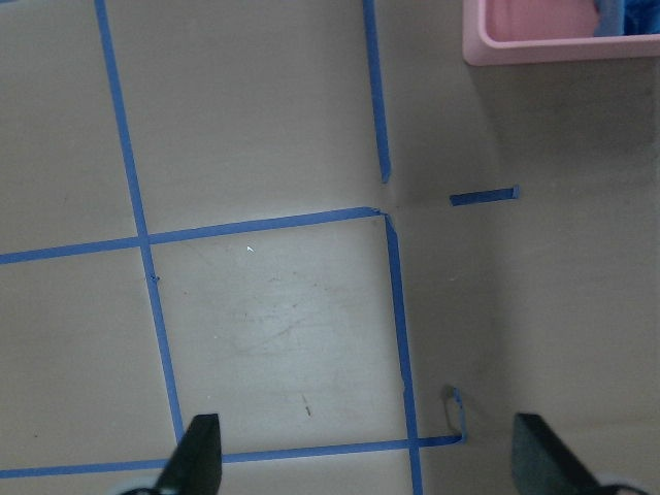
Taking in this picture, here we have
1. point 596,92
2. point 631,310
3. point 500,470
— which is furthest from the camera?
point 500,470

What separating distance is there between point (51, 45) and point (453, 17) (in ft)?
1.209

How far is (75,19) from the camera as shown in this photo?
1.438ft

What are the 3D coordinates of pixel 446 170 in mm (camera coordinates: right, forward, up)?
(103, 436, 72)

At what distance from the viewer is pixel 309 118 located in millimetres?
438

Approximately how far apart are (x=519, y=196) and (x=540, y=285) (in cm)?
8.6

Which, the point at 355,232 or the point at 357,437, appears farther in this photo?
the point at 357,437

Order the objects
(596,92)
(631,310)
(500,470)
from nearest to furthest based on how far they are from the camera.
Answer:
(596,92) → (631,310) → (500,470)

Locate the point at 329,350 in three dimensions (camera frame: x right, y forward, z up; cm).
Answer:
(-0.3, 47.3, -10.0)

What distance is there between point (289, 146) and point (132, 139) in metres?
0.150

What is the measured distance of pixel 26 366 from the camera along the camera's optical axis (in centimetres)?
50.2

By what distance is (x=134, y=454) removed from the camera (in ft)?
1.670

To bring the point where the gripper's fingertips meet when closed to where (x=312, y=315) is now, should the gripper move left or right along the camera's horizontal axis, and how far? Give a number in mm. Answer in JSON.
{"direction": "left", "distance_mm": 32}

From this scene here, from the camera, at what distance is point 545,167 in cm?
42.9

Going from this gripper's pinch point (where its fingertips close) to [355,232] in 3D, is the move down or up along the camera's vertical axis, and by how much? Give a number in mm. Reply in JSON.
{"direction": "up", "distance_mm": 74}

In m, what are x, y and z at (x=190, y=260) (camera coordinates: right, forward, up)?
(-0.140, 0.469, -0.011)

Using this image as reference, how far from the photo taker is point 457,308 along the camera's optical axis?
45.7 cm

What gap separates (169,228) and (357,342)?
214 millimetres

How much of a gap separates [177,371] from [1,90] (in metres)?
0.321

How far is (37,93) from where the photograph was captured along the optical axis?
0.453 metres

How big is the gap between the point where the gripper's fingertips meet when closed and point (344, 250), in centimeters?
30.1

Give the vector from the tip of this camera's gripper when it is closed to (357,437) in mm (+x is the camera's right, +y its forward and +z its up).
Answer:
(13, 326, -134)

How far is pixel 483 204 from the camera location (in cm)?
43.9

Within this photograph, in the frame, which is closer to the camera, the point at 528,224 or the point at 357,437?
the point at 528,224

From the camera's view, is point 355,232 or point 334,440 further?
point 334,440

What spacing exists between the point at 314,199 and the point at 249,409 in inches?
8.90

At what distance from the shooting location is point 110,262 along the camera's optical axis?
475 mm
